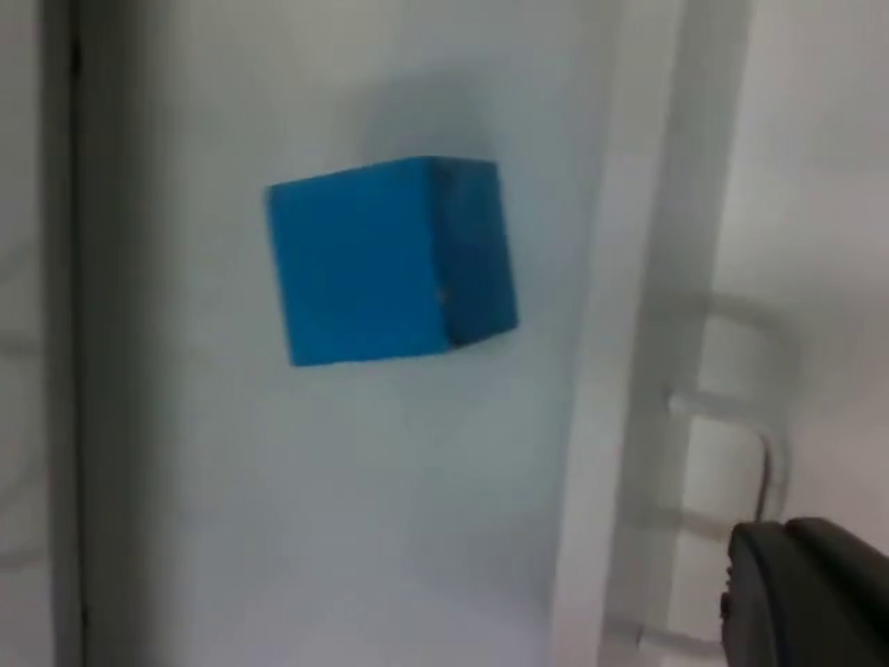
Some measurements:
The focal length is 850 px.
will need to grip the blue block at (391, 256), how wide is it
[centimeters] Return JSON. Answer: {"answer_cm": 6.9}
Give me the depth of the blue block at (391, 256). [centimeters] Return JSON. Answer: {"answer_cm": 22.2}
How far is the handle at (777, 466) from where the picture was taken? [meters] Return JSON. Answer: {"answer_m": 0.224}
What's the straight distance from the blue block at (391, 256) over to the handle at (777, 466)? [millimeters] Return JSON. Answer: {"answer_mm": 115}
